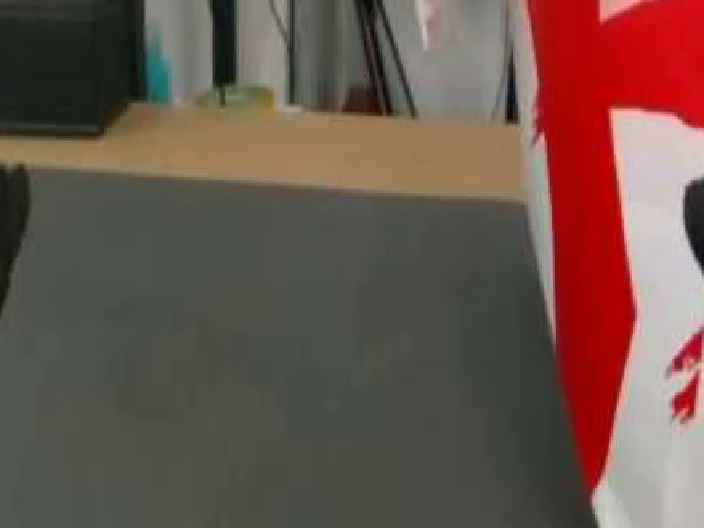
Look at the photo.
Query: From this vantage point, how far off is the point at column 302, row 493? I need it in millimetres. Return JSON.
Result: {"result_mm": 344}
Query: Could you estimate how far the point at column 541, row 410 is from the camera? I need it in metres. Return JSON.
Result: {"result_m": 0.41}
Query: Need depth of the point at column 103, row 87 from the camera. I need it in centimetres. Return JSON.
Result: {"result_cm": 73}
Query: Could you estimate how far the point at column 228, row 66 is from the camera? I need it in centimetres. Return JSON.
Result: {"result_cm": 153}
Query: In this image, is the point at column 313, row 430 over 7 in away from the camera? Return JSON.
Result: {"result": true}
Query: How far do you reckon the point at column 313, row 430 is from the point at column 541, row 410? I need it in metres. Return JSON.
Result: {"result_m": 0.12}
